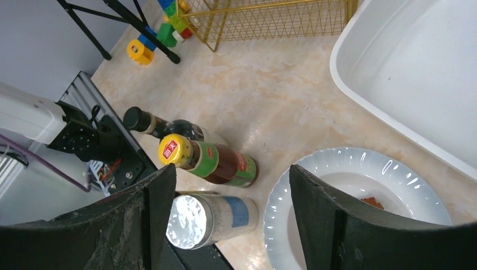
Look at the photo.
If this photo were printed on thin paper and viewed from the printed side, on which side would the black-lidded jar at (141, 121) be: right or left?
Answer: Left.
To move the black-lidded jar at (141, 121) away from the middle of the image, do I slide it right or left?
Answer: Left.
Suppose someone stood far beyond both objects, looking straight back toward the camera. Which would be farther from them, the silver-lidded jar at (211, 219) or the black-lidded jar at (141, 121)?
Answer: The silver-lidded jar.
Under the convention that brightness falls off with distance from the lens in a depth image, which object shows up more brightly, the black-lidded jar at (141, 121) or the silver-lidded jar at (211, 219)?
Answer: The silver-lidded jar.
